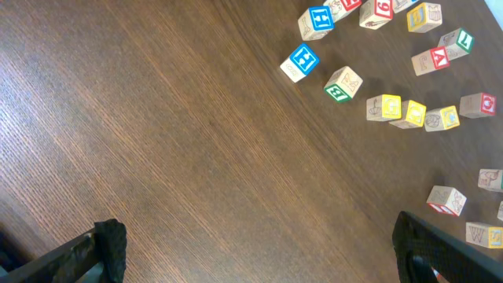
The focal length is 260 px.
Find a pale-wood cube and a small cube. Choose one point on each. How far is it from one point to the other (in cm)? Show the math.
Pale-wood cube: pixel (372, 20), depth ≈ 35.2 cm
Small cube: pixel (425, 15), depth ≈ 36.4 cm
Offset across the image ≈ 8.4 cm
Depth offset = 36.4 - 35.2 = 1.2 cm
Total distance = √(offset across the image² + depth offset²) = √(8.4² + 1.2²) = 8.5 cm
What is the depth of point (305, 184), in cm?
32.9
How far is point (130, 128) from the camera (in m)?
0.278
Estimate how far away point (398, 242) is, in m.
0.090
